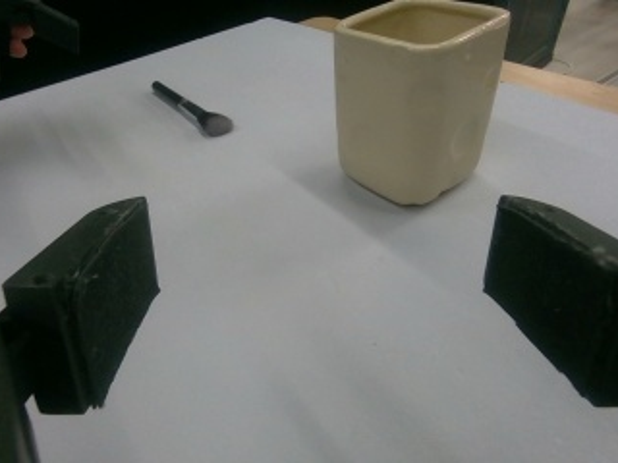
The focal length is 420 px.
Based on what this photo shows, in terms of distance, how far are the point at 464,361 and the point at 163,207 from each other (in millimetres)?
227

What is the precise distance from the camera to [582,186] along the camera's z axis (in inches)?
11.50

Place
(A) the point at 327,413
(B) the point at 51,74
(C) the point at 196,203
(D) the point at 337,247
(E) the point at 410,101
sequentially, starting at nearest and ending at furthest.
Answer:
(A) the point at 327,413 → (E) the point at 410,101 → (D) the point at 337,247 → (C) the point at 196,203 → (B) the point at 51,74

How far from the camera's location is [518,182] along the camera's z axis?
30.1 centimetres

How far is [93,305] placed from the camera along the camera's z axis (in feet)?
0.231

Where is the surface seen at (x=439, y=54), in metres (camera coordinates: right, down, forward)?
(0.066, -0.090, 0.216)

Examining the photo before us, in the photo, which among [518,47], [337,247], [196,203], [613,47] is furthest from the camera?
[613,47]

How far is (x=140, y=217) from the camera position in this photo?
0.090 meters

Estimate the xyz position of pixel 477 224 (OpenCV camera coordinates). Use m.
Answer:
(0.107, -0.004, 0.270)

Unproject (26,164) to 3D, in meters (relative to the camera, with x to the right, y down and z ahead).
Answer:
(-0.262, -0.062, 0.375)

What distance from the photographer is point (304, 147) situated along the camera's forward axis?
357mm

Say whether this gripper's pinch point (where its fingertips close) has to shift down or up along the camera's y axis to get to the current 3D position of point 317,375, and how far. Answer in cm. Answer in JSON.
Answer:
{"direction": "down", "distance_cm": 6.2}

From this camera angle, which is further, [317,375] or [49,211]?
[49,211]

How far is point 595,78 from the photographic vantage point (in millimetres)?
1908

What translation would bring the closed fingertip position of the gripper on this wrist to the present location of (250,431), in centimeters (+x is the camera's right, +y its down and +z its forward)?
(-3.0, 8.1, 6.9)

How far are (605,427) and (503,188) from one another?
0.546ft

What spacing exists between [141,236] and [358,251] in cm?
18.1

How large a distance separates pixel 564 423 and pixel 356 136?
0.190 metres

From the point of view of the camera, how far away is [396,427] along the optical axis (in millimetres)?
179

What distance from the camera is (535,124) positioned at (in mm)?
359

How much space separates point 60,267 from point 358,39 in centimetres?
21.5

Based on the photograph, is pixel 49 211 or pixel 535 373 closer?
pixel 535 373

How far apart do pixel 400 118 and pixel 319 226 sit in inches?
3.33

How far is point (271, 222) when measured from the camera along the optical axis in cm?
28.6

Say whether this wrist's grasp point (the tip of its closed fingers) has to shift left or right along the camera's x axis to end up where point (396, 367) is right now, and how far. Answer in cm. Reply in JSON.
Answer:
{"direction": "right", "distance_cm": 3.7}

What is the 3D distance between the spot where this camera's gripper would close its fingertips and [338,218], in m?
0.173

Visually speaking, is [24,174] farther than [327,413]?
Yes
